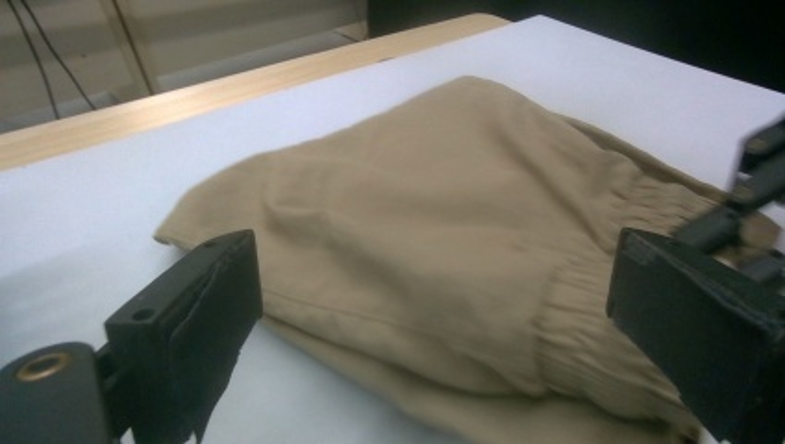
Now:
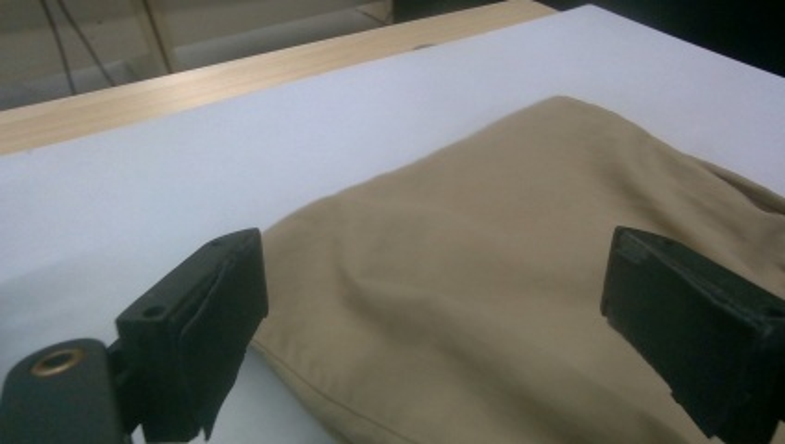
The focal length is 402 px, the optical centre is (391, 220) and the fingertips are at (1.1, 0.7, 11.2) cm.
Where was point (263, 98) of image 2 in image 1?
[237, 110]
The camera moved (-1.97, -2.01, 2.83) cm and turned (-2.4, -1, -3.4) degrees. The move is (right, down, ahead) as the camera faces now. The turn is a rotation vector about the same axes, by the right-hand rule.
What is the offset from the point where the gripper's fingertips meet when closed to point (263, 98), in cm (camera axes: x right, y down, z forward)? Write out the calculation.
Same point in image 1: (237, 110)
Lens distortion: small
Without the rotation = (237, 110) rotated by (2.4, 1, 3.4) degrees = (250, 84)
Disparity in y = 84 - 98 = -14 px
Pixels from centre = 84 - 220 = -136 px
Depth = (focal length * move down - pixels from centre * move ahead) / disparity = (402 * (-2.01) - (-136) * 2.83) / (-14) = (-808.02 - (-384.88)) / (-14) = -423.14 / (-14) = 30.2 cm
Right of the camera = (x - centre x) * depth / focal length = (263 - 391) * 30.2 / 402 = -9.6 cm
Down from the camera = (y - centre y) * depth / focal length = (98 - 220) * 30.2 / 402 = -9.2 cm
Offset = (right, down, depth) - fingertips = (-9.6, -9.2, 30.2) - (1.1, 0.7, 11.2) = (-10.7, -9.9, 19.0) cm
Between the fingers? no
